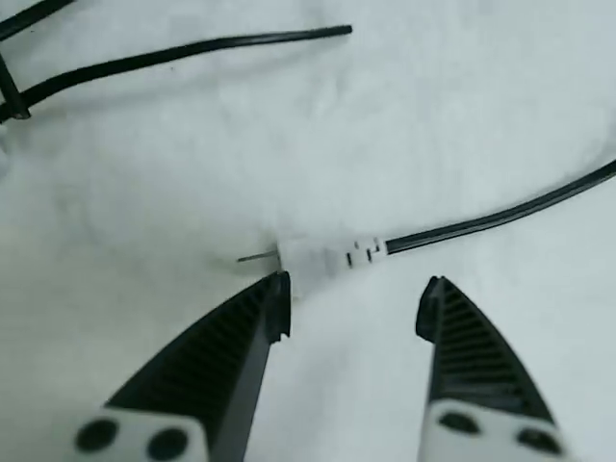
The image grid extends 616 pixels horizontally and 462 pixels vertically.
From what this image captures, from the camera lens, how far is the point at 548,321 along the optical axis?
164mm

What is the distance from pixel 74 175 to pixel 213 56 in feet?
0.231

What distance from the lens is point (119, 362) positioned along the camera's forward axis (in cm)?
16.8

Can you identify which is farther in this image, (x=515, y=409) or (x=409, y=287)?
(x=409, y=287)

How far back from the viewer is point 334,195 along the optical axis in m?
0.167

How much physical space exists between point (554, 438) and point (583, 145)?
13.0 cm

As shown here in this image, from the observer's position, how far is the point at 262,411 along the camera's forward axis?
0.547 ft

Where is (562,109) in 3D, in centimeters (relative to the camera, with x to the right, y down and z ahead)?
(9.8, -4.3, 16.5)

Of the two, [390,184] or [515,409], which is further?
[390,184]

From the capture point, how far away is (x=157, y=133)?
0.168 m

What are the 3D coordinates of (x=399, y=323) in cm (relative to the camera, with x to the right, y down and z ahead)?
(3.7, 3.8, 16.6)

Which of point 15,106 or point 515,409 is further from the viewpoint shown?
point 15,106

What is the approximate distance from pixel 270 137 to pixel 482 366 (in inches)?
4.37

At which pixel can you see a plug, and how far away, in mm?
(321, 257), 167 mm

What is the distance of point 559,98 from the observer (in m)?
0.165

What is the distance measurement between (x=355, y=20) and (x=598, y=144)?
103mm

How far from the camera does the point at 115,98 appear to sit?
0.169 meters

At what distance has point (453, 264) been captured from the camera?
0.543 feet
